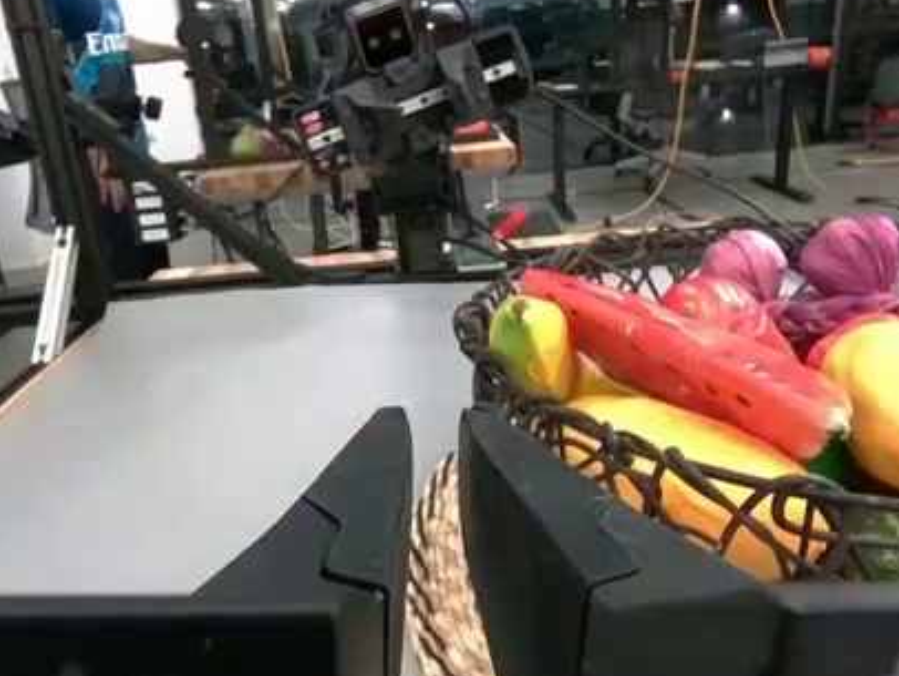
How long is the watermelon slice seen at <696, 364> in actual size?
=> 5.2 inches.
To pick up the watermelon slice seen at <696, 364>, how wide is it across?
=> 1.4 inches.
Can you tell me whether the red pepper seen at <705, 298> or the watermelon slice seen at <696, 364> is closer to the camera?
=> The watermelon slice.
